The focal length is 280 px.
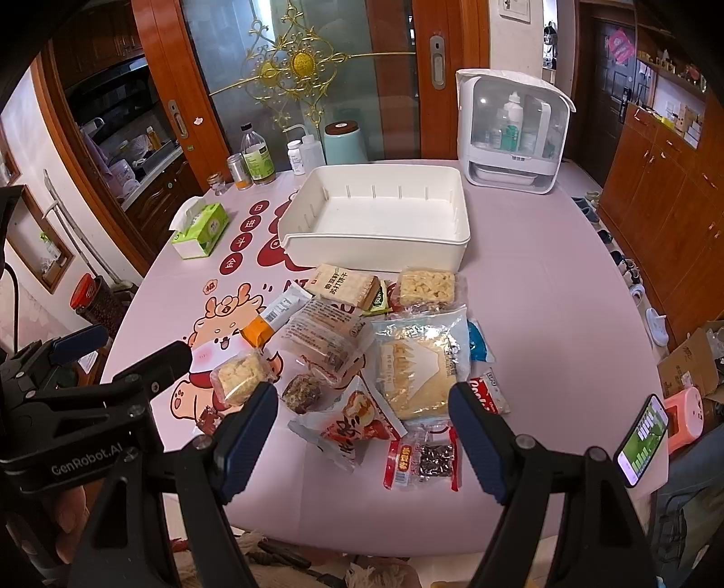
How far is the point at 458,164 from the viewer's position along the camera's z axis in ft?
2.202

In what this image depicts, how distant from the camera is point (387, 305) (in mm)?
411

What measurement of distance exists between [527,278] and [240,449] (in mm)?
492

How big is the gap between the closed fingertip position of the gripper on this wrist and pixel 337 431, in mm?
170

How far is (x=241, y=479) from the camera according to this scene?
0.073m

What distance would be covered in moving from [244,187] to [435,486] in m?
0.868

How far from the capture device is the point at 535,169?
0.496 m

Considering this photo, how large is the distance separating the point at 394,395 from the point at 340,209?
1.425 feet

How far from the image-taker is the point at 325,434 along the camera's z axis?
0.901ft

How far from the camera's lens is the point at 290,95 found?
0.583 m

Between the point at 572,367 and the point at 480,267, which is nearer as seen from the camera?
the point at 572,367

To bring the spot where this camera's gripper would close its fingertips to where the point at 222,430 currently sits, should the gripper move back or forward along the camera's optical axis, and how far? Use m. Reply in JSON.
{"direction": "back", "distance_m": 0.048}

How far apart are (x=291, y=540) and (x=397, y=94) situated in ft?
3.150

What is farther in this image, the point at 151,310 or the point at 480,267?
the point at 151,310

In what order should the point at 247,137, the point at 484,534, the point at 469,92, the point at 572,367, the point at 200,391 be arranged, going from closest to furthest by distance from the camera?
the point at 484,534, the point at 572,367, the point at 200,391, the point at 469,92, the point at 247,137

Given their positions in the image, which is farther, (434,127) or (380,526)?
(434,127)

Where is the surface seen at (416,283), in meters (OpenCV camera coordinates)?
(0.081, -0.042, 0.411)

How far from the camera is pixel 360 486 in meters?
0.285

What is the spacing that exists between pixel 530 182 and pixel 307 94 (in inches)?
25.08

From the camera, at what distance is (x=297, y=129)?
2.251 ft

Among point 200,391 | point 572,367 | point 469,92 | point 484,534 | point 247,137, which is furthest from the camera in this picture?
point 247,137

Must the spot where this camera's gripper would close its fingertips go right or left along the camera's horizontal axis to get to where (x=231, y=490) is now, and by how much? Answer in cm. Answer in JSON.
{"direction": "left", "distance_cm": 4.2}

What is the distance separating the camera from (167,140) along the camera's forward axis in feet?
4.384

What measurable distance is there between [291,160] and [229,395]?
2.119 ft

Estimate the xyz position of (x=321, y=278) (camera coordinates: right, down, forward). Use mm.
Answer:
(-69, -55, 454)

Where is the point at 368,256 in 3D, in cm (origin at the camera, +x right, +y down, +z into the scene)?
(0.8, -8.7, 43.4)

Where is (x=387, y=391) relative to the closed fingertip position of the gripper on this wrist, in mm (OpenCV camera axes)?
(28, 61, 199)
